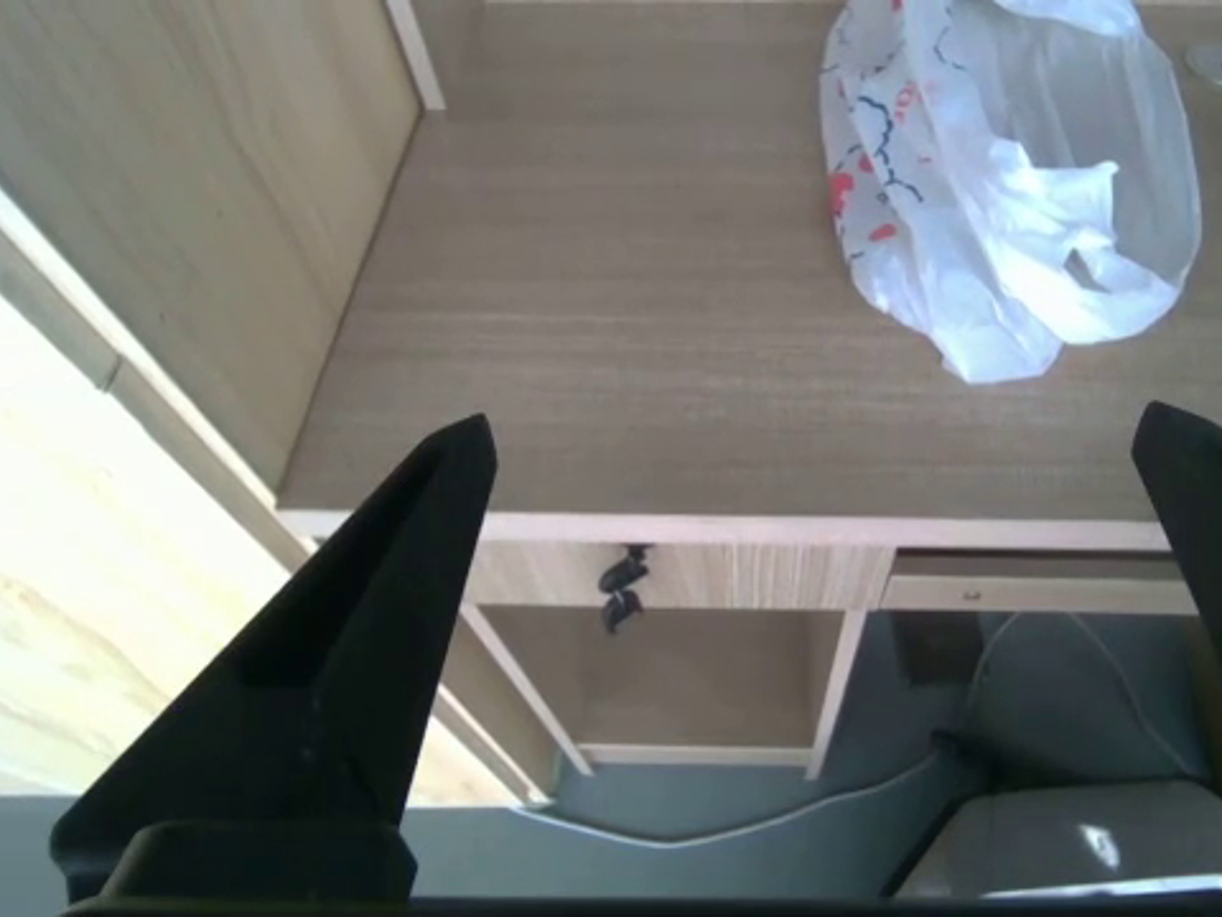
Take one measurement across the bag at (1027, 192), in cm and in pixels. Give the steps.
Actual size ≈ 20.7 cm
Edges: (831, 192), (1197, 192)
Size in pixels = 1197 - 831 = 366 px
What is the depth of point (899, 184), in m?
0.44
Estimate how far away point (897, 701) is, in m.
1.05
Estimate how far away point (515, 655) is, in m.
0.68
